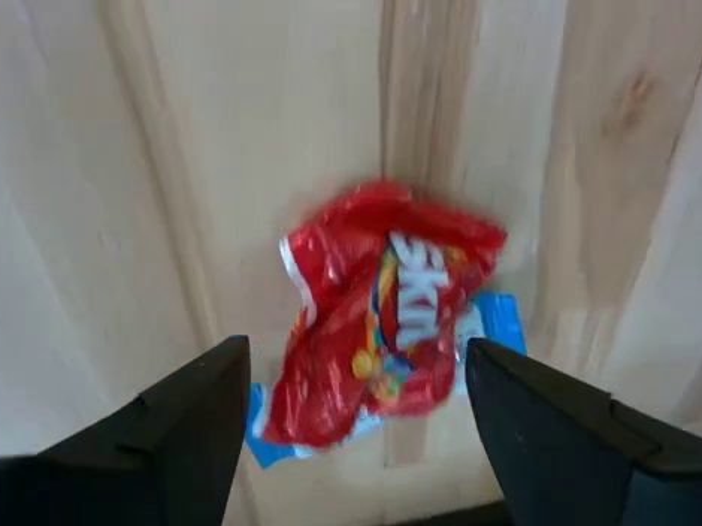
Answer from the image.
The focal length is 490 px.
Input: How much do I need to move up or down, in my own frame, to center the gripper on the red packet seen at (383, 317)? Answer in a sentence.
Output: From the hand camera's perspective, the red packet seen at (383, 317) is offset from the gripper centerline by 0.006 m up.
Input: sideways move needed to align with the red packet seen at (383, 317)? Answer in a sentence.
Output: With respect to the gripper tips, the lateral displacement of the red packet seen at (383, 317) is 0.006 m to the right.
